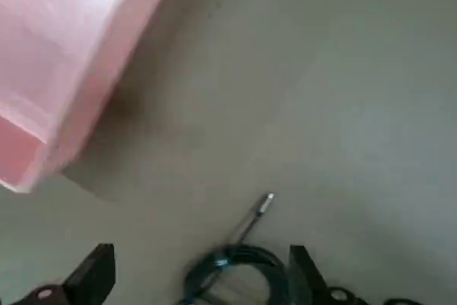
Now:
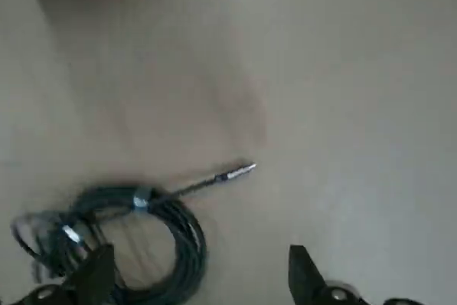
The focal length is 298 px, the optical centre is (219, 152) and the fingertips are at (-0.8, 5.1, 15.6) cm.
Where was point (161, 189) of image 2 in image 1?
[229, 245]
